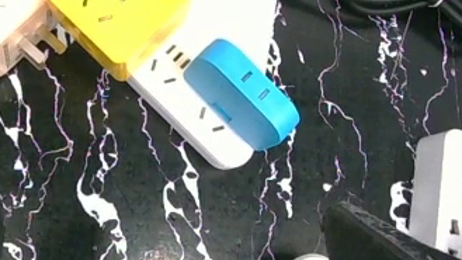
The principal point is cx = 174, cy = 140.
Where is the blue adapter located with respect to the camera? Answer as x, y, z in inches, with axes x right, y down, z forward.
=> (1.4, -1.0, 11.1)
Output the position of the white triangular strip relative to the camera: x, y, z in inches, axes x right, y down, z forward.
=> (1.2, -2.8, 13.3)
